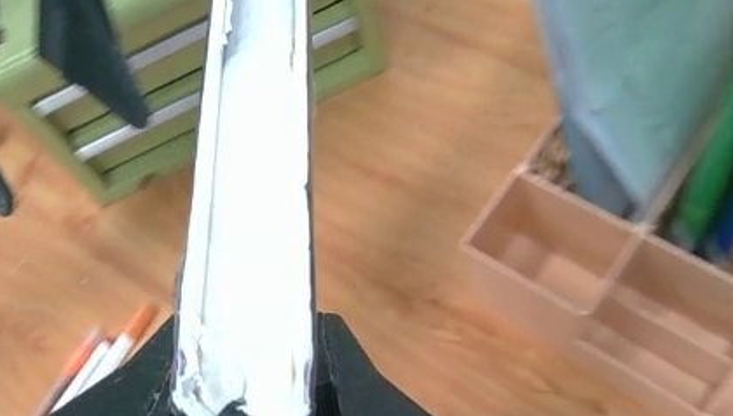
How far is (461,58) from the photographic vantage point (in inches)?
25.57

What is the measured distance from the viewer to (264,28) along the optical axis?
0.122 metres

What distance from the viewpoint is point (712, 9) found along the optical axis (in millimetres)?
450

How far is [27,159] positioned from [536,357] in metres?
0.486

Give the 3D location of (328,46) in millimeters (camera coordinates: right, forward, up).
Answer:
(-32, 619, 132)

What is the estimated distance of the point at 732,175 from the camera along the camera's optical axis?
0.385m

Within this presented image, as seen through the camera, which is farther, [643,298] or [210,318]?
[643,298]

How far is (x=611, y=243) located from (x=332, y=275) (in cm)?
20.1

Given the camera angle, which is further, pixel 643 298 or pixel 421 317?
pixel 421 317

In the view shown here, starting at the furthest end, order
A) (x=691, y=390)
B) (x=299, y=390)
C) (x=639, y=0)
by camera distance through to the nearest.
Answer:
(x=691, y=390) → (x=639, y=0) → (x=299, y=390)

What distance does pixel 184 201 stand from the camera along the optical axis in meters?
0.628

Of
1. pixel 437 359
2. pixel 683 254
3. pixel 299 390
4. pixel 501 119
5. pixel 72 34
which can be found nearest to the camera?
pixel 299 390

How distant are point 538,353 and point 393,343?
9.9cm

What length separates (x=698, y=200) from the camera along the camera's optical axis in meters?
0.414

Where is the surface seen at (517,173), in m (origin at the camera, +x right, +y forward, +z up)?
(0.094, 0.486, 0.021)

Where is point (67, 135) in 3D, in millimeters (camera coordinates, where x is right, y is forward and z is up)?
(-234, 566, 57)

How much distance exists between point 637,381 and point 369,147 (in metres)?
0.273

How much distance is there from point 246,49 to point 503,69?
0.541 metres

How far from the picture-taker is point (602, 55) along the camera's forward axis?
404 mm

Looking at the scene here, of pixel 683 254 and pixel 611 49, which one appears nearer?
pixel 611 49

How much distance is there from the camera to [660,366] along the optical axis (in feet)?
1.610

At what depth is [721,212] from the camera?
0.413 metres

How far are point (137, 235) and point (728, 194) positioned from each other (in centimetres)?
43.7
